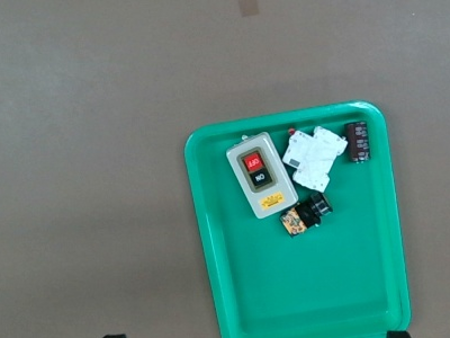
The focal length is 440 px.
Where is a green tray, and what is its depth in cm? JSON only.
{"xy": [326, 288], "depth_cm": 61.9}
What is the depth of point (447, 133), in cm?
58.6
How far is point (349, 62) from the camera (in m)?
0.57
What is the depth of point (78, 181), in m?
0.60
